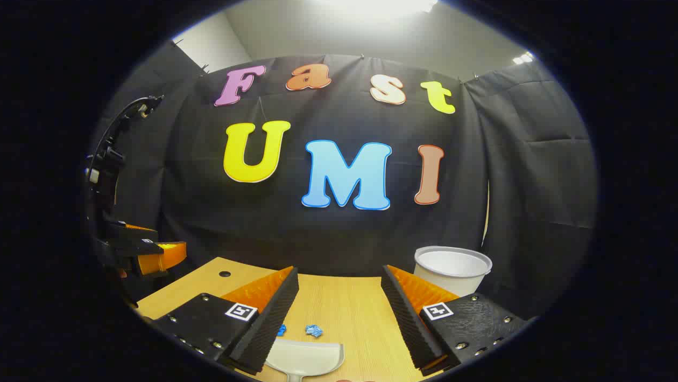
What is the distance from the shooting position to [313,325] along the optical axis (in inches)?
11.04

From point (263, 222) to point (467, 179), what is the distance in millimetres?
764

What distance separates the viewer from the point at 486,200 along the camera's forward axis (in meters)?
0.550

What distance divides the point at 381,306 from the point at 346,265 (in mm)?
212

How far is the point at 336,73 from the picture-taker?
0.550 meters

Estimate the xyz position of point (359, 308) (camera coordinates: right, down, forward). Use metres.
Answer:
(0.058, 0.347, 0.368)

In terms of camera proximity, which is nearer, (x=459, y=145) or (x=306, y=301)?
(x=306, y=301)

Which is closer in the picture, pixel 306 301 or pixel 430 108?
pixel 306 301

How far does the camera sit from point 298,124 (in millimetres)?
551

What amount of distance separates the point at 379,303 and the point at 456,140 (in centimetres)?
68.5

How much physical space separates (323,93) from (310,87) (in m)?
0.065

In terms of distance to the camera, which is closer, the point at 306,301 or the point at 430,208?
the point at 306,301

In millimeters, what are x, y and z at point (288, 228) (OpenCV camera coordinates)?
(-165, 136, 547)

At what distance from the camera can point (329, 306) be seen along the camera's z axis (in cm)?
36.9

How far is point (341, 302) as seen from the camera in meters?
0.394

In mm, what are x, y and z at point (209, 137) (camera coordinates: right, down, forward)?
(-518, -266, 548)

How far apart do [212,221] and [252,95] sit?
588mm

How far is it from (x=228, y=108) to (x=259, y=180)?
0.401 m

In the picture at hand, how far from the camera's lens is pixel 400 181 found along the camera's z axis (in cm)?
54.4

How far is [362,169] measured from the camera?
1.767ft

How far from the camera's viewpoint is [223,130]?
549 mm
